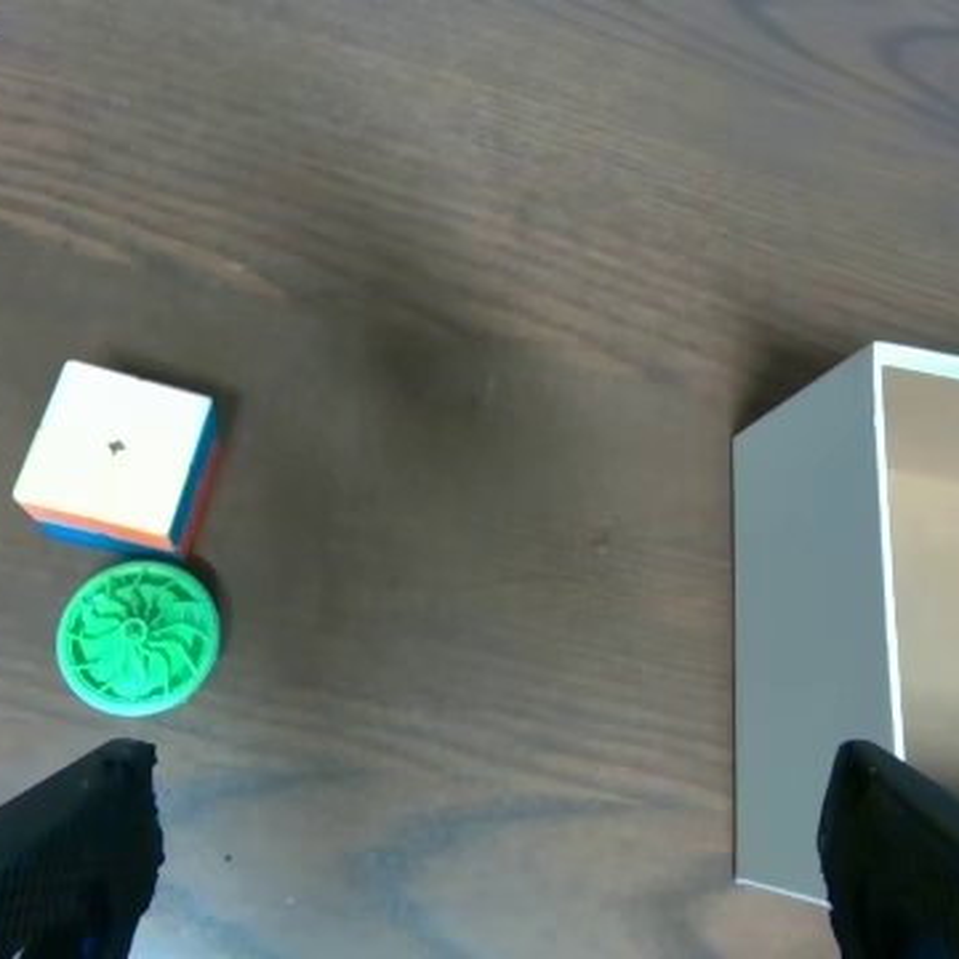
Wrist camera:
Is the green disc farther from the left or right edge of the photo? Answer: Right
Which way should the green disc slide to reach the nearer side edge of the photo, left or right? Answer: Left
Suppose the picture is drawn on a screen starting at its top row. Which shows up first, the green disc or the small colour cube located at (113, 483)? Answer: The small colour cube
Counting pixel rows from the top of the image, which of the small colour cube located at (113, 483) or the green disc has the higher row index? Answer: The green disc
